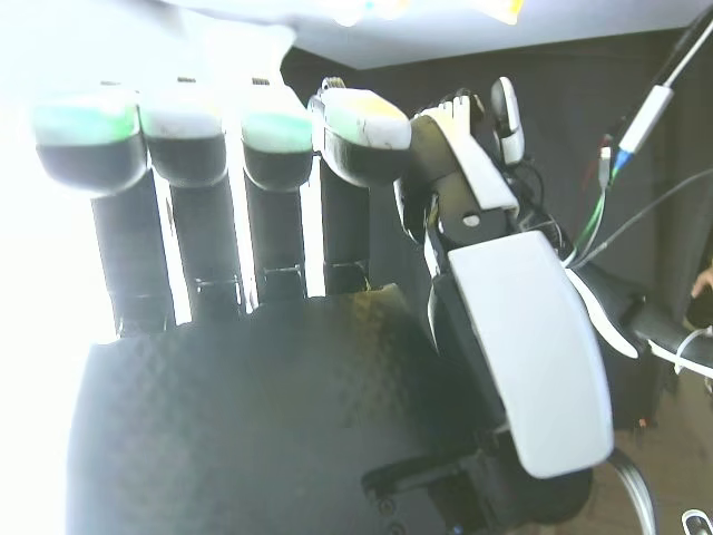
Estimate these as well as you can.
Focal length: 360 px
### How much distance lies between the spot at pixel <243, 65> and the spot at pixel <412, 40>, point to point (inches)? Reply in plain English.
The vector from the spot at pixel <243, 65> to the spot at pixel <412, 40> has a length of 12.4 inches.

### How far does the spot at pixel <521, 28> lie from the point of view of this shot (inches)? Reply in plain English.
In camera coordinates, the spot at pixel <521, 28> has a depth of 22.6 inches.

### Would you say the spot at pixel <58, 52> lies more than 6 inches from where the camera is? (yes/no)
yes

### Work out whether the spot at pixel <39, 42> or the spot at pixel <201, 54> is the more distant one. Reply in plain English.
Comparing the spot at pixel <39, 42> with the spot at pixel <201, 54>, the object at greater depth is the spot at pixel <201, 54>.

### Estimate depth: the spot at pixel <412, 40>. Answer in inches. Reply in plain English.
The spot at pixel <412, 40> lies at roughly 23.9 inches from the camera.

### Compare the depth of the spot at pixel <243, 65> and the spot at pixel <601, 65>; which is closer to the camera? Reply in plain English.
Of the spot at pixel <243, 65> and the spot at pixel <601, 65>, the camera is closer to the spot at pixel <243, 65>.

